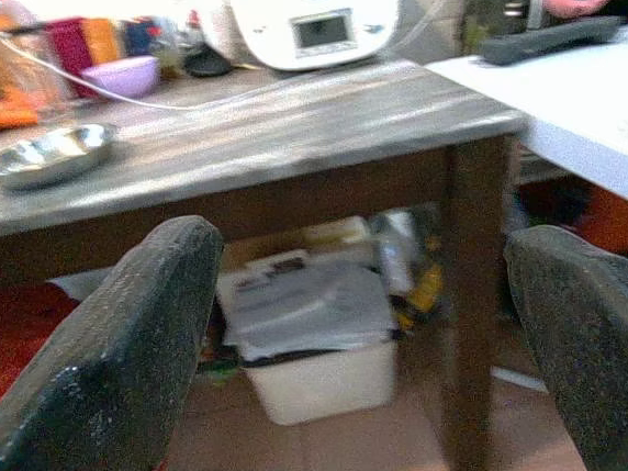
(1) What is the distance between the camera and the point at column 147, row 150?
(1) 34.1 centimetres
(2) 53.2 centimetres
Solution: (2)
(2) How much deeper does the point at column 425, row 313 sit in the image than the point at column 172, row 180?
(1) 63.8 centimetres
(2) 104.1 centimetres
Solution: (1)
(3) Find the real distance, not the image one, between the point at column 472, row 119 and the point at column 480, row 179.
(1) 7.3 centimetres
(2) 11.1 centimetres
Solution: (1)
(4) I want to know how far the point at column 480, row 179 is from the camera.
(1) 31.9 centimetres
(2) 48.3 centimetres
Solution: (2)
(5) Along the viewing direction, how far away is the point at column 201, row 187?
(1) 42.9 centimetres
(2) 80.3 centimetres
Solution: (1)
